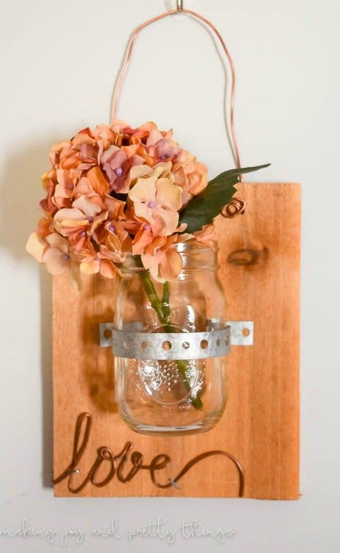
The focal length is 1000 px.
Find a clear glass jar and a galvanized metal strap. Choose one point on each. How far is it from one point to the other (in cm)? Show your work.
Clear glass jar: at (171, 378), depth ≈ 69.1 cm
Galvanized metal strap: at (235, 335), depth ≈ 73.2 cm
Gap across the image ≈ 5.4 cm
Depth gap = 73.2 − 69.1 = 4.1 cm
Distance = √(gap across the image² + depth gap²) = √(5.4² + 4.1²) = 6.8 cm
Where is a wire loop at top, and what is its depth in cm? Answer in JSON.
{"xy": [223, 46], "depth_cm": 74.2}
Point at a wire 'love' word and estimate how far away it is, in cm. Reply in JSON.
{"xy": [127, 459], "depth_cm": 73.8}
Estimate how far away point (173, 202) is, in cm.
64.6
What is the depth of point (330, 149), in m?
0.745
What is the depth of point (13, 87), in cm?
75.4
